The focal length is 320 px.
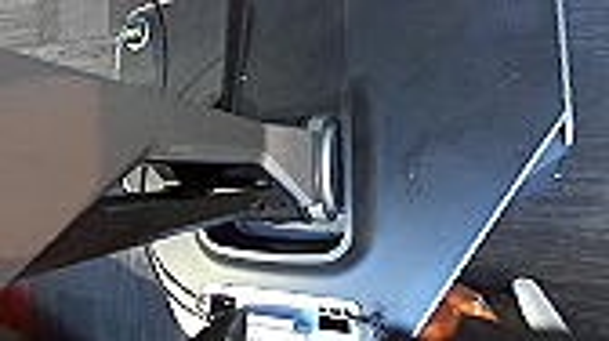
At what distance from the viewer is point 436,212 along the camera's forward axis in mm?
364

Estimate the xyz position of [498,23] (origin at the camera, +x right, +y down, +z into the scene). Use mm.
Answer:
(233, -172, 361)

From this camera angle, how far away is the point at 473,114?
1.186 ft

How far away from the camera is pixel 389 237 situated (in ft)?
1.245

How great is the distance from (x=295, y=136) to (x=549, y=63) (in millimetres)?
295

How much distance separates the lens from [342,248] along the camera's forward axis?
375 millimetres

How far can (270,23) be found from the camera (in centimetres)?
51.3

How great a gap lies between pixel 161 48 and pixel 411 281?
20.57 inches

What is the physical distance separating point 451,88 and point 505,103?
0.194ft

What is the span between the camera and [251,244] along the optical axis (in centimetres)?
44.2

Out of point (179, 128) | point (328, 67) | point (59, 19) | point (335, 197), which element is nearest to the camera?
point (179, 128)

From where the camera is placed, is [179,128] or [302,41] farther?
[302,41]

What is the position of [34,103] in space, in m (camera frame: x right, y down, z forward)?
(-0.090, -0.024, 0.108)

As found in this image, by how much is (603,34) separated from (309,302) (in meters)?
0.652

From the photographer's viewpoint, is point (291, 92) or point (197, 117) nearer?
point (197, 117)

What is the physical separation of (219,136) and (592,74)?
2.128ft

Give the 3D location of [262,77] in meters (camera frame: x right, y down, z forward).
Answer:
(-0.051, -0.149, 0.494)

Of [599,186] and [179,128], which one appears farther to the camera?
[599,186]

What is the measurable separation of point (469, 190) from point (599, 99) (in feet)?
1.262

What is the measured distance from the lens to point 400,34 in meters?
0.399

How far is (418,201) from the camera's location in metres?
0.372

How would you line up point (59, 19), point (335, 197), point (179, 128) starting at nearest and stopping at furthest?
1. point (179, 128)
2. point (335, 197)
3. point (59, 19)

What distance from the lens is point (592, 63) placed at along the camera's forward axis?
52.4 cm
